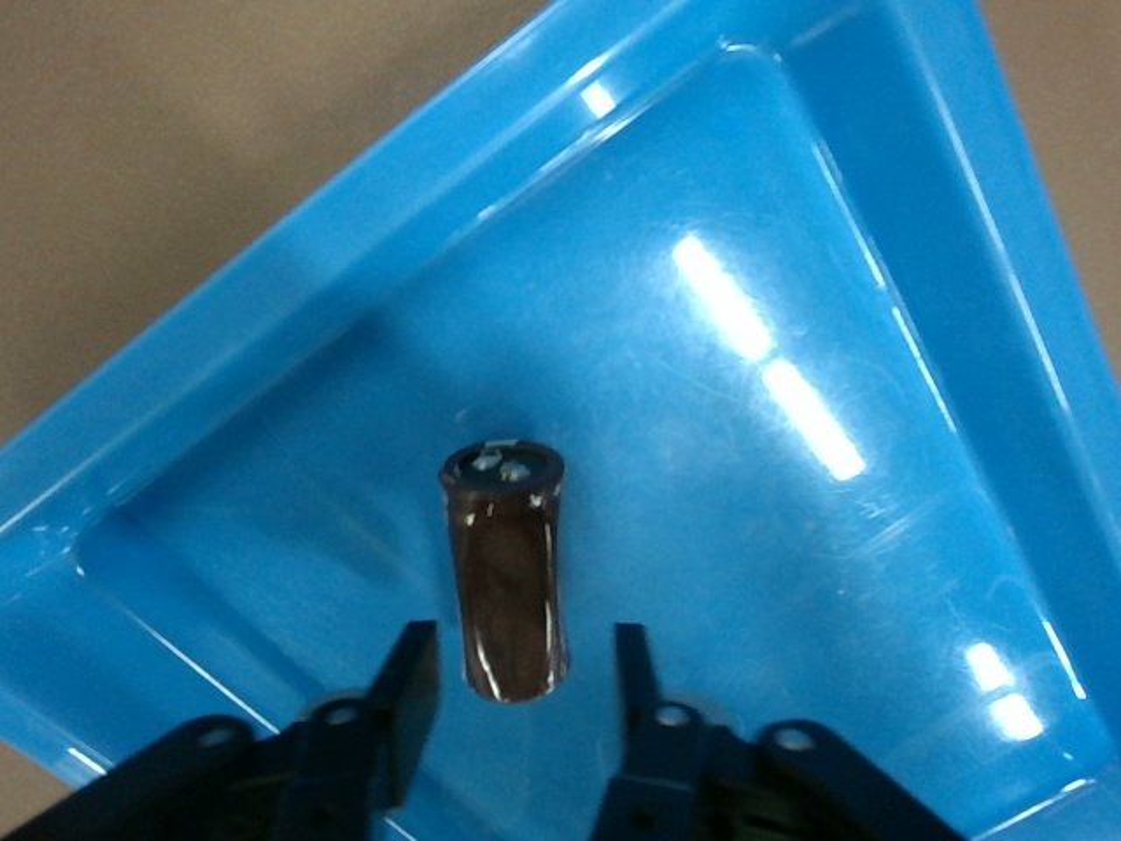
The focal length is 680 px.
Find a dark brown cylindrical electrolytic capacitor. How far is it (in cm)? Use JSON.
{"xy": [500, 482], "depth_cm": 14.7}
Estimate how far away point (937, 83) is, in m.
0.12
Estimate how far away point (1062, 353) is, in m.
0.14
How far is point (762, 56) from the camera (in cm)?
14.2
